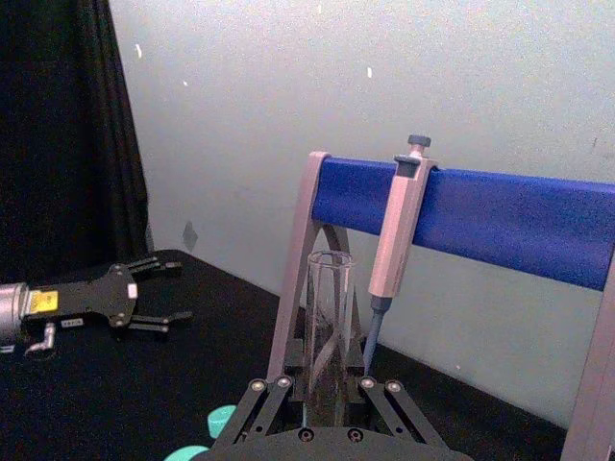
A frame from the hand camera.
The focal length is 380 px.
foreground pick, point <368, 262> vs point <122, 107> ... point <368, 262>
real distance point <313, 400> to point <239, 210> (metres) ... 0.61
closest to lens, point <313, 400> or point <239, 210> ... point <313, 400>
point <569, 372> observed depth (metres) ... 0.38
point <212, 216> z-depth (metres) ... 0.79
point <36, 137> camera distance (metres) ... 0.85
direct distance point <368, 262>–point <569, 372> (metres) ... 0.25
